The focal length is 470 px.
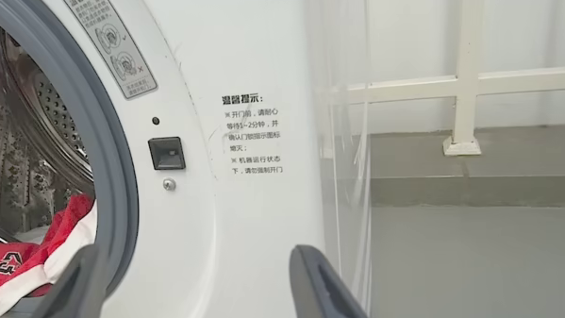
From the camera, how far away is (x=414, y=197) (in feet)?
3.290

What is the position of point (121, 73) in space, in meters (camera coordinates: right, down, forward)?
(-0.092, -0.049, 0.256)

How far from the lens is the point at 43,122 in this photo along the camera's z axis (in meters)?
0.633

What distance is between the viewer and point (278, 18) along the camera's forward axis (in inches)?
8.44

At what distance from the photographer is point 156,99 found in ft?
0.850

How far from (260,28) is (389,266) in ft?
2.341

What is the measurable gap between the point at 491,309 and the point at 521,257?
153 mm

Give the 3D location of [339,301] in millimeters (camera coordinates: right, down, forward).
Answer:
(10, 26, 86)

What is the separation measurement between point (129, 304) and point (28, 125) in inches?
16.20

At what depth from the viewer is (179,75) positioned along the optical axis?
24.9cm

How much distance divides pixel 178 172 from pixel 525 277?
0.723m

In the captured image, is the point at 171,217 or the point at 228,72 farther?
the point at 171,217

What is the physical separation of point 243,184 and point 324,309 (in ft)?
0.575

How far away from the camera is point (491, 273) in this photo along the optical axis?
827 millimetres

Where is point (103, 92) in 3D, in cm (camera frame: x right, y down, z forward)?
(-10.7, -4.1, 26.7)

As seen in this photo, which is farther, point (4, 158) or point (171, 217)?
point (4, 158)

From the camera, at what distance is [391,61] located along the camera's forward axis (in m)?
1.005

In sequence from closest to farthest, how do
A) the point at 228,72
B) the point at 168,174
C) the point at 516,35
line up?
1. the point at 228,72
2. the point at 168,174
3. the point at 516,35

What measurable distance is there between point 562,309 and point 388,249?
0.268 m

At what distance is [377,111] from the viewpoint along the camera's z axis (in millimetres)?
1076

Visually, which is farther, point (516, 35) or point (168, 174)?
point (516, 35)

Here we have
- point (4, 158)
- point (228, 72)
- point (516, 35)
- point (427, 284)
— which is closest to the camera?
point (228, 72)

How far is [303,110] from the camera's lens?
23.1 cm
